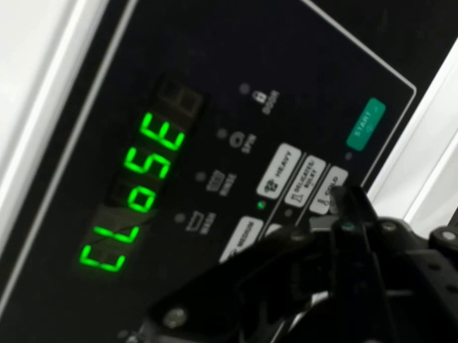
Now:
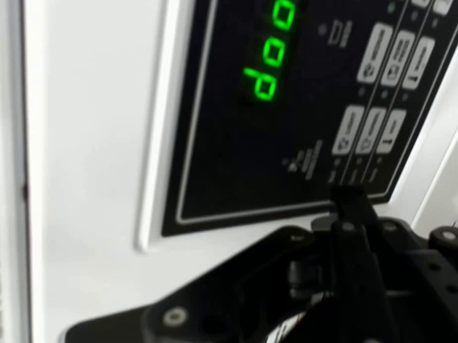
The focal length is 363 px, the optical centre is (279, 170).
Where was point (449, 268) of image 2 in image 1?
on the gripper
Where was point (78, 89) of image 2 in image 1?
out of view
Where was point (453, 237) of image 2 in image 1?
on the gripper
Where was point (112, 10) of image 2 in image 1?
out of view
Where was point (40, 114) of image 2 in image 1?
out of view
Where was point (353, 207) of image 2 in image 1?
on the gripper
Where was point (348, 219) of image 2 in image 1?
on the gripper
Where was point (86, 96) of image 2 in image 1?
out of view
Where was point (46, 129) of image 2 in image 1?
out of view
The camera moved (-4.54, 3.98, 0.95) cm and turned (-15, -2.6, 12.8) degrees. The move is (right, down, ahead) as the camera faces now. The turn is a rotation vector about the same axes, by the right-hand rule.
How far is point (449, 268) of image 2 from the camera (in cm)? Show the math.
In image 1: it moves with the camera, so can't triangulate
Depth by eye ≈ 9.7 cm
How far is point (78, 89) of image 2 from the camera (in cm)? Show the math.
In image 1: out of view, so can't triangulate
Depth by eye ≈ 9.5 cm
